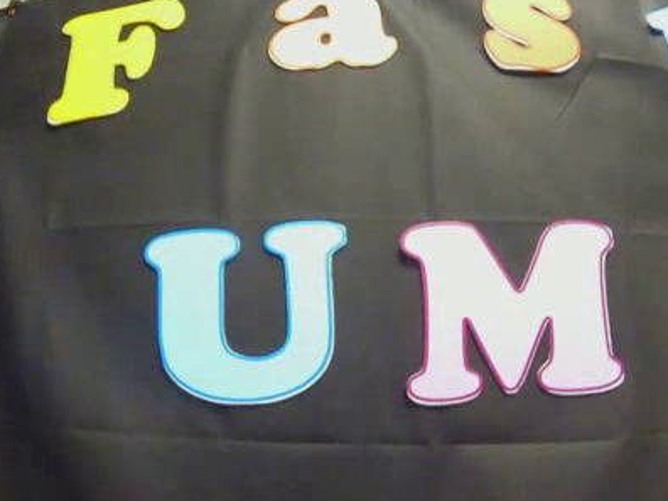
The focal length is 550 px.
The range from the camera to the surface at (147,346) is 801 millimeters.
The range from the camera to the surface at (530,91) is 908 millimeters.
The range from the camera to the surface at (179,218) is 868 millimeters.
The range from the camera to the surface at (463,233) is 815 millimeters.
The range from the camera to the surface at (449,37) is 959 millimeters.
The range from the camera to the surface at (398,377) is 753 millimeters.
